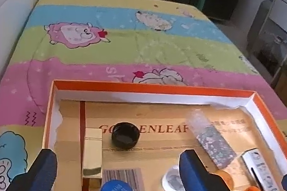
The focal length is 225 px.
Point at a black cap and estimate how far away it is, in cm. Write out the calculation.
Location: (124, 135)
Edge pixels: (111, 136), (139, 136)
Size in the image = 139 − 111 = 28 px
Physical size ≈ 3.0 cm
Depth = focal length × physical size ÷ size in the image = 225 × 3.0 ÷ 28 = 24.1 cm
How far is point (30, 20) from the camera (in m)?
0.439
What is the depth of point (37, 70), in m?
0.314
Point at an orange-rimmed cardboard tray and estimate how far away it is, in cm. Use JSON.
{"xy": [153, 87], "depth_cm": 28.0}
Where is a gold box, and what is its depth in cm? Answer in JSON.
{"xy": [92, 158], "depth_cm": 20.0}
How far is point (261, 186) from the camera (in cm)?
21.1
